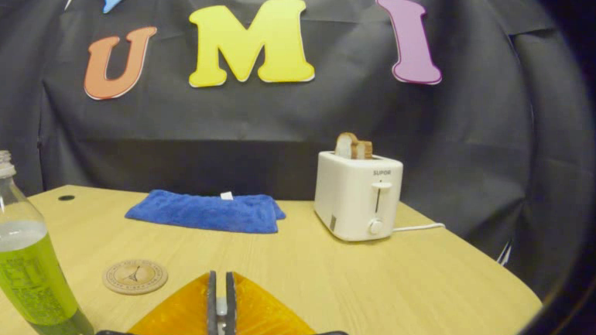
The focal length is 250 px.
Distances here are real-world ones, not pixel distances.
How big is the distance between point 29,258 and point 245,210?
1.595 ft

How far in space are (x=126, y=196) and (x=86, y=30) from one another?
0.925 metres

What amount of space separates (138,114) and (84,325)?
2.522 ft

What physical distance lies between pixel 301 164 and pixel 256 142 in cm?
13.9

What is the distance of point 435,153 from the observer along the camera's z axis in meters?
0.660

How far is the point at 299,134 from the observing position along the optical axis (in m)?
0.677

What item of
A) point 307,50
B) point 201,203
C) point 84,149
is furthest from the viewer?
point 84,149

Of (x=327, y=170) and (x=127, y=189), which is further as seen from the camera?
(x=127, y=189)

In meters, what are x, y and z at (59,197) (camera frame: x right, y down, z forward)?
(-0.722, 0.095, 0.522)

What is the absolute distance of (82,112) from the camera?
0.698 metres

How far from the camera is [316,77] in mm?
648

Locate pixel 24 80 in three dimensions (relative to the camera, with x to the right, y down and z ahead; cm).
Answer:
(-115.7, -51.8, 56.9)

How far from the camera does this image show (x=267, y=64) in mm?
655

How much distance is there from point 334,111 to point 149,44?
660mm

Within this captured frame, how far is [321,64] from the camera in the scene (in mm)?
640

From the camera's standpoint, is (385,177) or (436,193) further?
(436,193)

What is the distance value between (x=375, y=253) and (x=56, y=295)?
1.427 feet

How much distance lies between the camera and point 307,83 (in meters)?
0.654

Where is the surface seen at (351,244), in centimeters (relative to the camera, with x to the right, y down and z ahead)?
(10.5, 15.2, 44.2)

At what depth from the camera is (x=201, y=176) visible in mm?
719

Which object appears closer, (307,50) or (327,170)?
(327,170)

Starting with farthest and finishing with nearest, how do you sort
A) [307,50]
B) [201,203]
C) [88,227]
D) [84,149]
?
[84,149] > [307,50] > [201,203] > [88,227]

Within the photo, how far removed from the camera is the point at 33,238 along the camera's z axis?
0.269ft
